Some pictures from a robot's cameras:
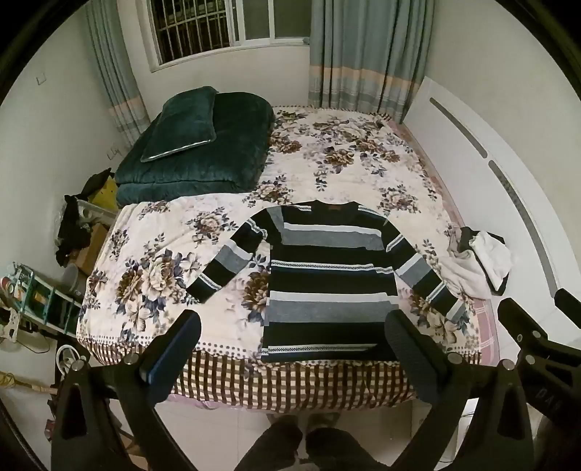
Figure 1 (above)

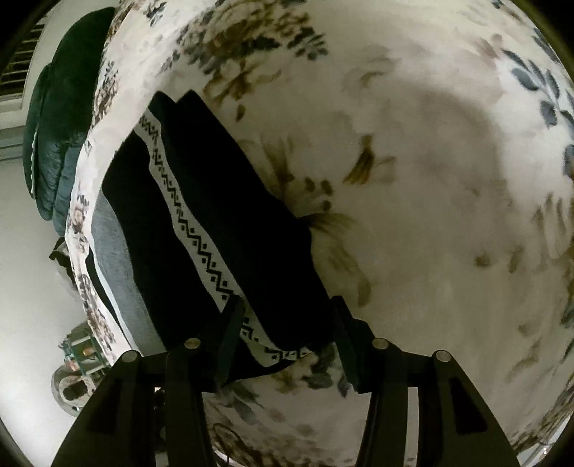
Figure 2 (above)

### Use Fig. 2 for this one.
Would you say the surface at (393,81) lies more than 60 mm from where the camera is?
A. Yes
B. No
A.

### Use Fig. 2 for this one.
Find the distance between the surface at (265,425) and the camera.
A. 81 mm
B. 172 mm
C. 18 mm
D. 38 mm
B.

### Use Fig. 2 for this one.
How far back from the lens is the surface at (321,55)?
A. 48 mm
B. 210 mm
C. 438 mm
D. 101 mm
D.

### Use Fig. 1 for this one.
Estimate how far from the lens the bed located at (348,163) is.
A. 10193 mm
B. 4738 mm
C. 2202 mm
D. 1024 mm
D.

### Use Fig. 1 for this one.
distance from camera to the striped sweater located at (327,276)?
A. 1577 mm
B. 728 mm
B.

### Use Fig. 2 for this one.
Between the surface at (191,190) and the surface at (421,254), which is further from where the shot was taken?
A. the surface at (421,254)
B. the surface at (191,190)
B.

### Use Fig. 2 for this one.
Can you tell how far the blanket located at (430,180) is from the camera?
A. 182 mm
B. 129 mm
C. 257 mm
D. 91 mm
D.

